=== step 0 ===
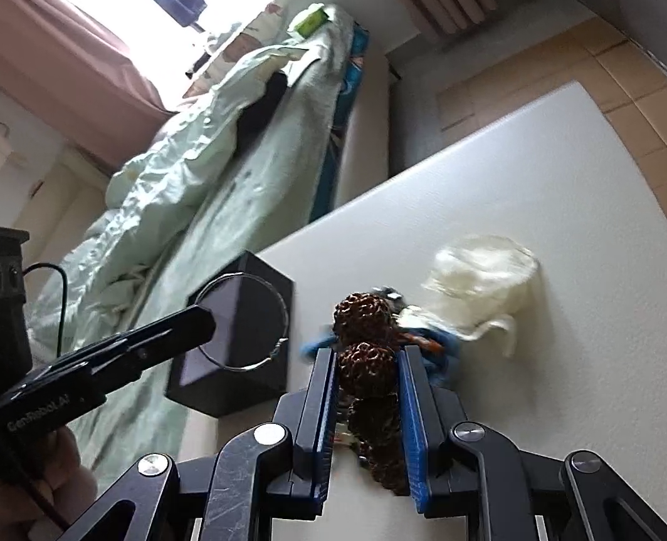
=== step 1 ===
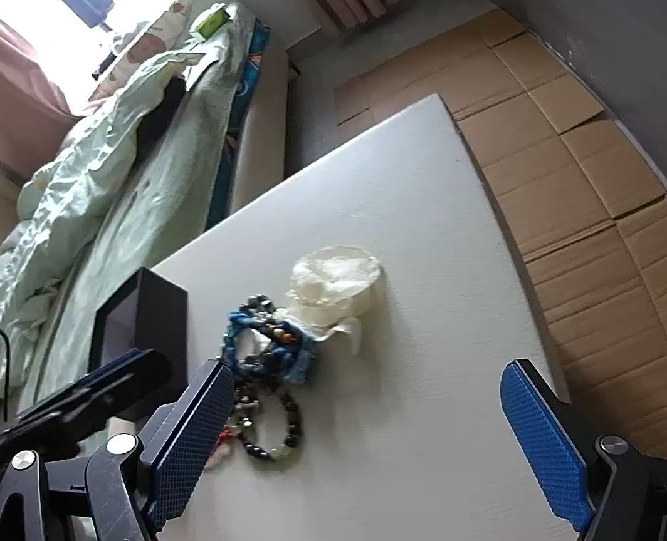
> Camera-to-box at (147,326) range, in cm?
31.1
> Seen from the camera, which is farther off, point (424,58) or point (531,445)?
point (424,58)
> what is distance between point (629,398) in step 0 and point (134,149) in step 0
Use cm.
252.2
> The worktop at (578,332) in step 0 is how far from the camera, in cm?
15.5
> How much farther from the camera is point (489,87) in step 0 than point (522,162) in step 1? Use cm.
34.2
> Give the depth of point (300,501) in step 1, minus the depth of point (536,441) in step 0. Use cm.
5.6
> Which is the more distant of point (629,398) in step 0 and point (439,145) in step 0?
point (439,145) in step 0
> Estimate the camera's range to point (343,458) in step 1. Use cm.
20.0
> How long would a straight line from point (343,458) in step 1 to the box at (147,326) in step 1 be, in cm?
21.0
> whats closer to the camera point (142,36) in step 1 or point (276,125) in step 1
point (276,125) in step 1
